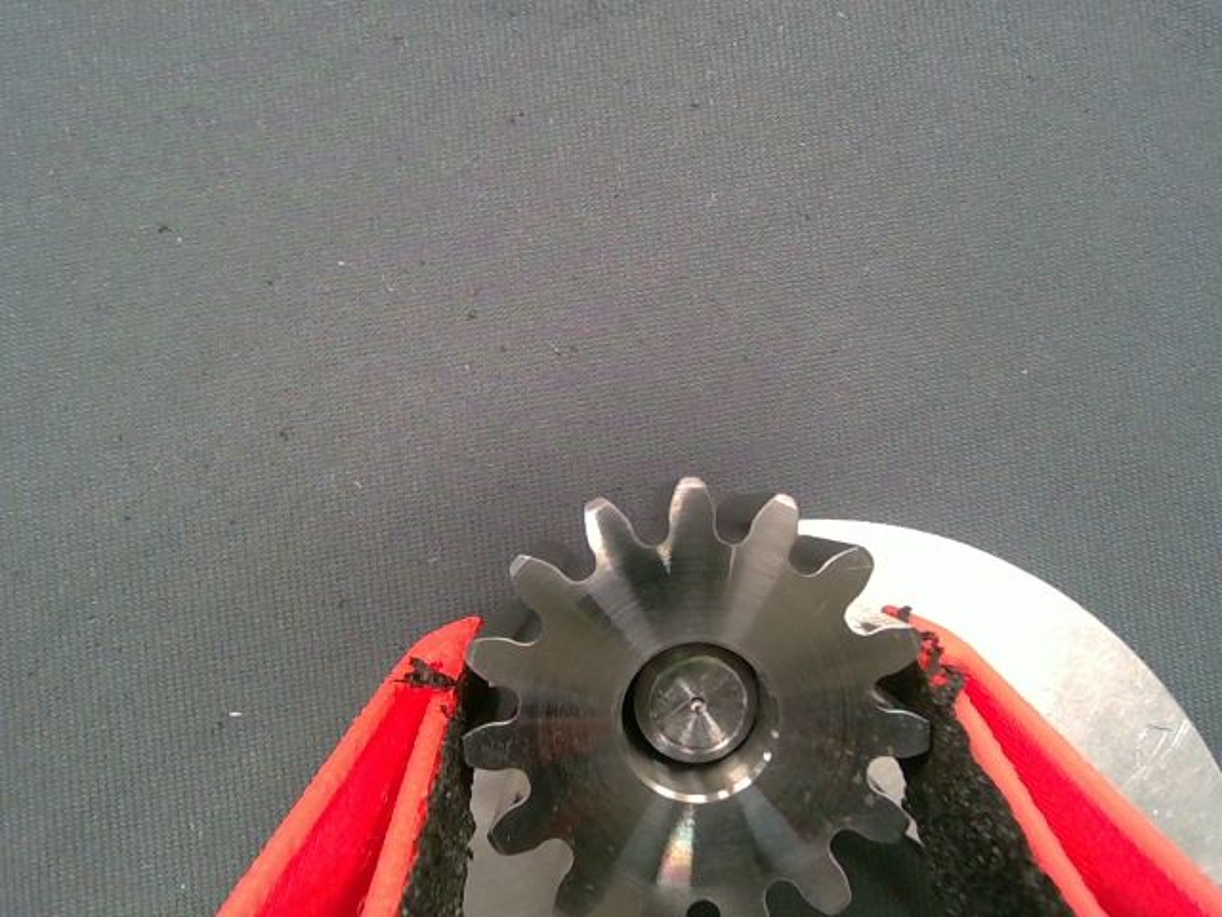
grip width for the shiny pin (millimeters)	13
est. distance the larger gear to the shiny pin (millimeters)	13
depth of the shiny pin (millimeters)	76
